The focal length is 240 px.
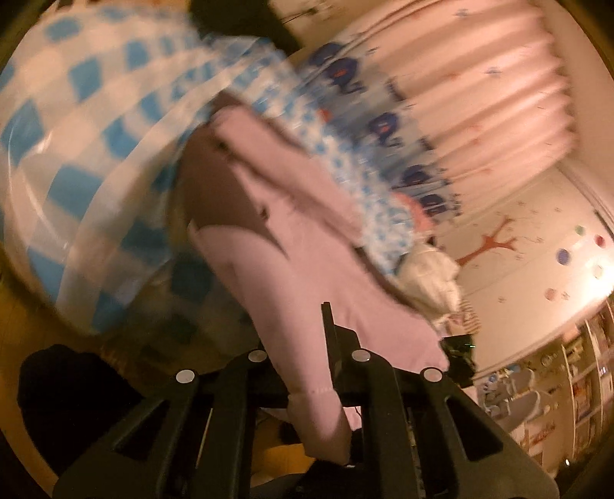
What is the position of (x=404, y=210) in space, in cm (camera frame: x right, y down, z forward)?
(68.9, -28.6, 153.2)

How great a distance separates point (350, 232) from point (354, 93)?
3.247 feet

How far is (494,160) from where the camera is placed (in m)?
1.275

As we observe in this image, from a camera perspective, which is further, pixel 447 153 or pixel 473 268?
pixel 473 268

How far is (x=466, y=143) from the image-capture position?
121.9 centimetres

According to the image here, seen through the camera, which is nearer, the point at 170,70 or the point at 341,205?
the point at 170,70

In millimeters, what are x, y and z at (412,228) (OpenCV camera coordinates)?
(759, -161, 1554)

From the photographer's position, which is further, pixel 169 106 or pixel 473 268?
pixel 473 268

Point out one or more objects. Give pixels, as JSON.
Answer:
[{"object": "large pink garment", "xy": [292, 269]}, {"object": "blue-and-white checked cover", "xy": [76, 154]}, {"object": "brown panel", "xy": [218, 200]}]

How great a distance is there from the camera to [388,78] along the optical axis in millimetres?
995

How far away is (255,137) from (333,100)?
3.261 ft

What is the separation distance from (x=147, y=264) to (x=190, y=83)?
1.455 ft

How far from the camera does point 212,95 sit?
472 mm

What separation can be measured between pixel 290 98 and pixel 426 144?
3.108ft

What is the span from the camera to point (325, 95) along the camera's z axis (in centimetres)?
112.2

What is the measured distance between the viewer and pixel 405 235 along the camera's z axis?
1.421m

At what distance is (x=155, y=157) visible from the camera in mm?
275

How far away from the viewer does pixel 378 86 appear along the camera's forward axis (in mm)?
1041
